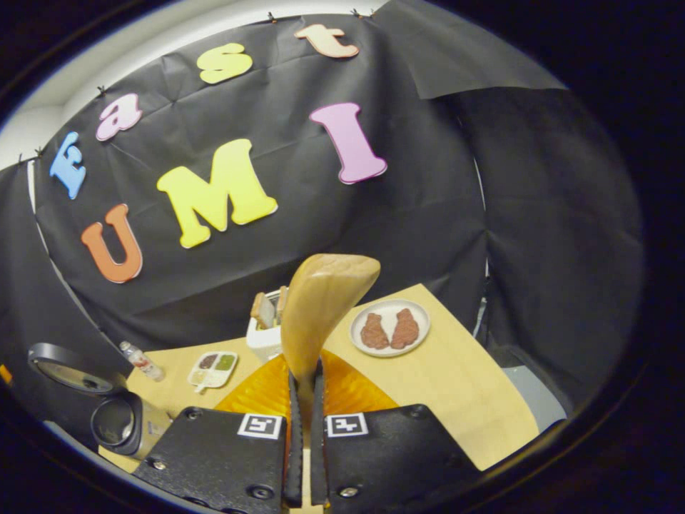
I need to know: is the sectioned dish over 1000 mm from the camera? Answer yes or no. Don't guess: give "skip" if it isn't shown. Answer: no
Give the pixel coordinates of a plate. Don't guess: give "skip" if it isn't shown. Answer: column 390, row 327
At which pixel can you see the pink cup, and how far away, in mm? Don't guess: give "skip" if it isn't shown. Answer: skip
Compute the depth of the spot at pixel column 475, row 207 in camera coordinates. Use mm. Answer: 794
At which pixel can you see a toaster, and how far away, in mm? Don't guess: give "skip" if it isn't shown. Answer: column 266, row 332, 418 mm
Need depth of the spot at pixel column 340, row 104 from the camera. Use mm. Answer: 611
